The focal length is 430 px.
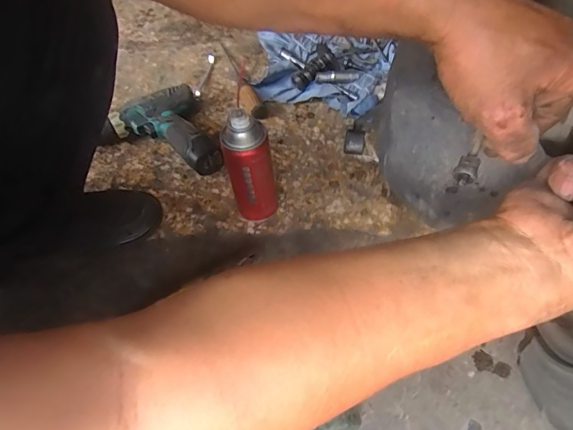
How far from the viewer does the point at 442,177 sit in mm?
329

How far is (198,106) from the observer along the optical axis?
0.770m

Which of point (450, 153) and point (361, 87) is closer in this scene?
point (450, 153)

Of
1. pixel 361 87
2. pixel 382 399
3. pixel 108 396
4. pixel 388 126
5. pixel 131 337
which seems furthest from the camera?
pixel 361 87

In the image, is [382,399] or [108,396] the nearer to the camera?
[108,396]

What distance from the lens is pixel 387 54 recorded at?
80.8 centimetres

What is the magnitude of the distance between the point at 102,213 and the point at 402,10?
0.473m

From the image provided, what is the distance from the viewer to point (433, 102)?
0.328m

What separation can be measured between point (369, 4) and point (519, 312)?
190 millimetres

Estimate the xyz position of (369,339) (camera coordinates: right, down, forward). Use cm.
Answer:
(4.1, 6.1, 21.2)

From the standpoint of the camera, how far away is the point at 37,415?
0.170 meters

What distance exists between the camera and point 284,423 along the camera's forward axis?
205mm

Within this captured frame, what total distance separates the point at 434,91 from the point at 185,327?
25.0 centimetres

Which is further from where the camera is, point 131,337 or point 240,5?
point 240,5

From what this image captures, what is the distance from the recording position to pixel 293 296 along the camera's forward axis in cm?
22.2

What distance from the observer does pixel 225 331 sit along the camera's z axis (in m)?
0.211

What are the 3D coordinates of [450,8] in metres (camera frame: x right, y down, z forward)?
(0.089, -0.112, 0.232)

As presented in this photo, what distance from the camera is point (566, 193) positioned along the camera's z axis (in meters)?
0.245

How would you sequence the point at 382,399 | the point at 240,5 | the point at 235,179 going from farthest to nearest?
1. the point at 235,179
2. the point at 382,399
3. the point at 240,5

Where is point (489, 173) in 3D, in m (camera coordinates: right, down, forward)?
(0.146, -0.030, 0.309)

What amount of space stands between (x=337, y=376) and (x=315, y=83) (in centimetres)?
63.4

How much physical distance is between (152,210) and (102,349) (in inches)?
16.50

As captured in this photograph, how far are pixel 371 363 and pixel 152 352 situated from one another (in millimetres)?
108
